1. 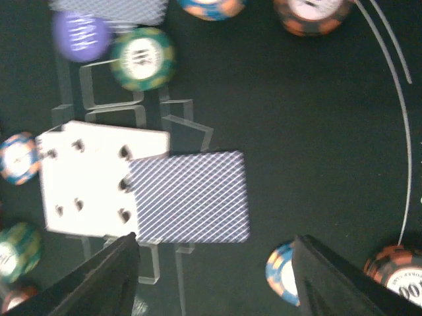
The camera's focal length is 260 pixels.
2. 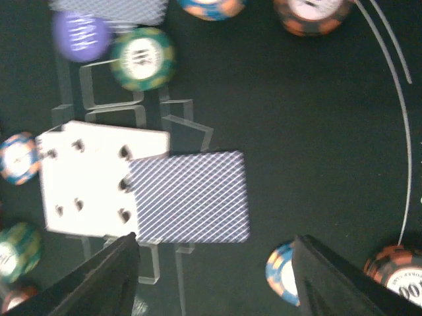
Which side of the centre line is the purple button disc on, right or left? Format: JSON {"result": "left"}
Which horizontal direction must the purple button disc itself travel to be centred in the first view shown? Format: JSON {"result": "right"}
